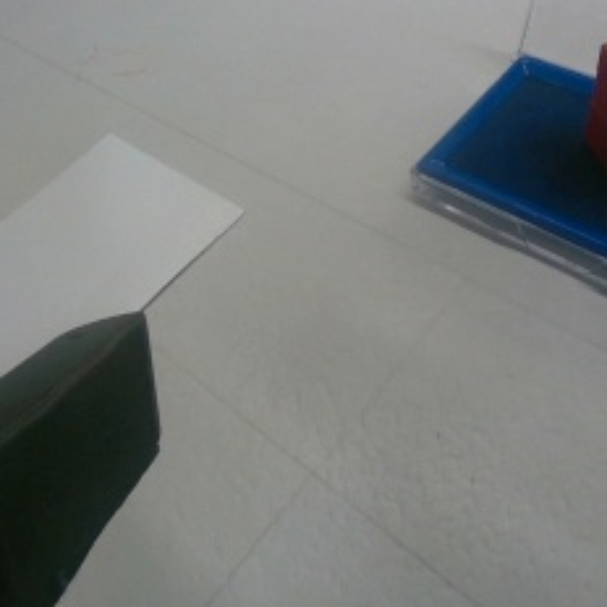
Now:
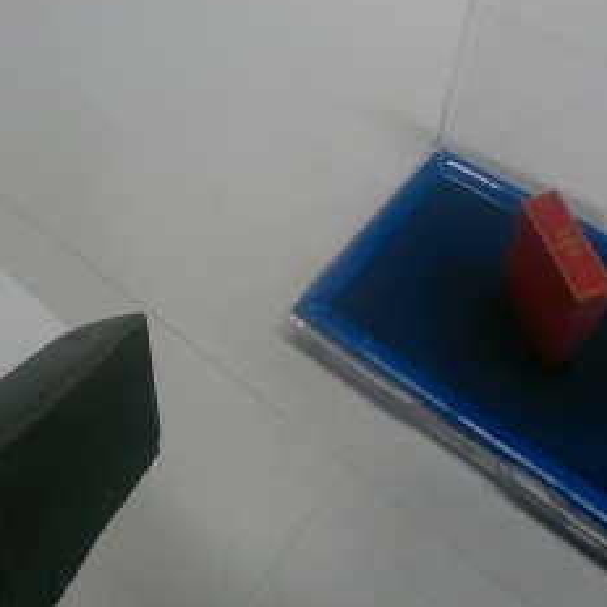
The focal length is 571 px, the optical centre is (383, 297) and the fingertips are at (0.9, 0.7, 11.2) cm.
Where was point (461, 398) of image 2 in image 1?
[557, 212]
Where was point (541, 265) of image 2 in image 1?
out of view
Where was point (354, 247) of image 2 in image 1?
[462, 121]
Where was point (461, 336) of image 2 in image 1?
[553, 174]
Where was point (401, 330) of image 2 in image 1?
[504, 173]
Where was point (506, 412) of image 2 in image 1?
[594, 219]
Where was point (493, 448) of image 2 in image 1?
[586, 244]
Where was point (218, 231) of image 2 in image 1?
[342, 132]
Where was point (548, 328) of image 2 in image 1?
out of view
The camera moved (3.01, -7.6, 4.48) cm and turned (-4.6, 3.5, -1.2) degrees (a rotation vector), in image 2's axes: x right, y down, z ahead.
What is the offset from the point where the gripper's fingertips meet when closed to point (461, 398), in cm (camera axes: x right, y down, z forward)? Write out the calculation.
Same point in image 1: (557, 212)
Lens distortion: small
Without the rotation = (557, 212) rotated by (4.6, -3.5, 1.2) degrees = (524, 170)
Parallax in y = 170 − 398 = -228 px
Pixels from centre = 170 − 297 = -127 px
Depth = (focal length × move down − pixels from centre × move ahead) / parallax = (571 × (-7.6) − (-127) × 4.48) / (-228) = (-4339.6 − (-568.96)) / (-228) = -3770.64 / (-228) = 16.5 cm
Right of the camera = (x − centre x) × depth / focal length = (461 − 383) × 16.5 / 571 = 2.3 cm
Down from the camera = (y − centre y) × depth / focal length = (398 − 297) × 16.5 / 571 = 2.9 cm
From the fingertips = (right, down, depth) − fingertips = (2.3, 2.9, 16.5) − (0.9, 0.7, 11.2) = (1.4, 2.2, 5.3) cm
Between the fingers? no
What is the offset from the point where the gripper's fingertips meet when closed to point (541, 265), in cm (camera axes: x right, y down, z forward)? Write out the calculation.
Same point in image 1: out of view, so can't triangulate
Depth by eye ≈ 14.7 cm
Right of the camera = (x − centre x) × depth / focal length = (541 − 383) × 14.7 / 571 = 4.1 cm
Down from the camera = (y − centre y) × depth / focal length = (265 − 297) × 14.7 / 571 = -0.8 cm
From the fingertips = (right, down, depth) − fingertips = (4.1, -0.8, 14.7) − (0.9, 0.7, 11.2) = (3.2, -1.5, 3.5) cm
Between the fingers? no
